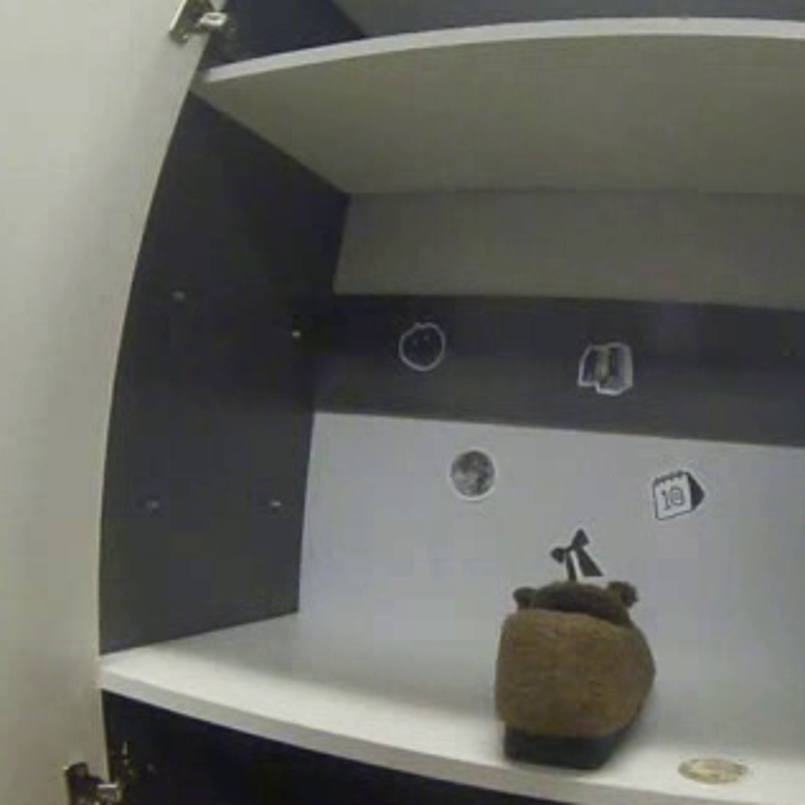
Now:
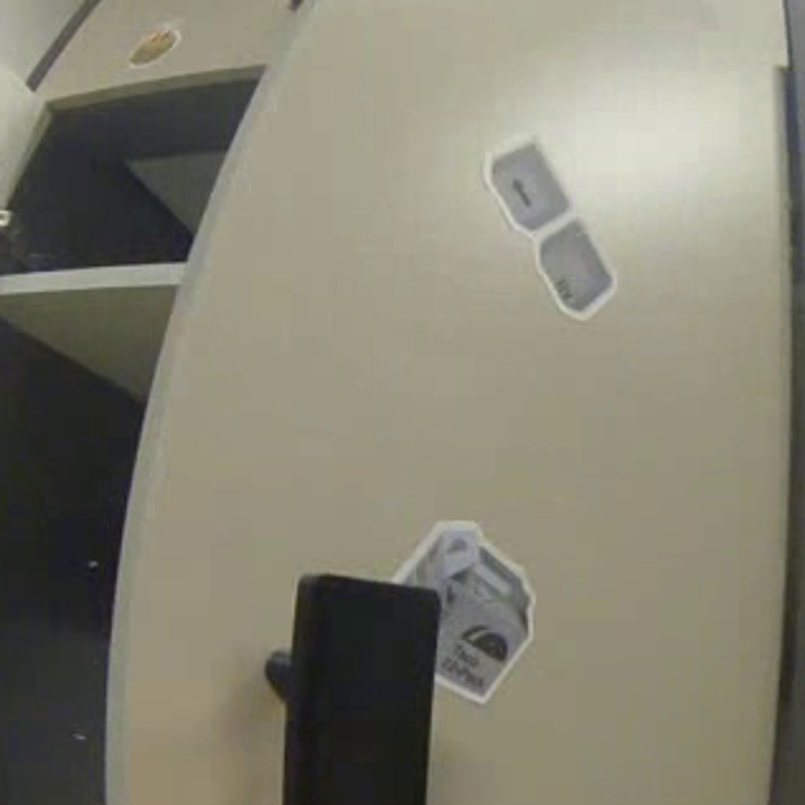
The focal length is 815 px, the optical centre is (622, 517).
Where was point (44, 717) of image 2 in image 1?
[249, 485]
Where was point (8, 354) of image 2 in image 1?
[221, 136]
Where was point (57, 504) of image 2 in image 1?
[268, 281]
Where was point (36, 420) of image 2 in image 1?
[250, 202]
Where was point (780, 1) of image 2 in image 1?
out of view
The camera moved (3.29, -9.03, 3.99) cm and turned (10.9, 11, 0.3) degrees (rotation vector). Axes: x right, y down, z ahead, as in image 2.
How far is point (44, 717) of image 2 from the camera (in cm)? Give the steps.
Match in image 1: (249, 485)
Lens distortion: too large to triangulate
Estimated depth ≈ 48.8 cm
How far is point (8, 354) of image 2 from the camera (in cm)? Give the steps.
Match in image 1: (221, 136)
Lens distortion: too large to triangulate
Estimated depth ≈ 41.8 cm
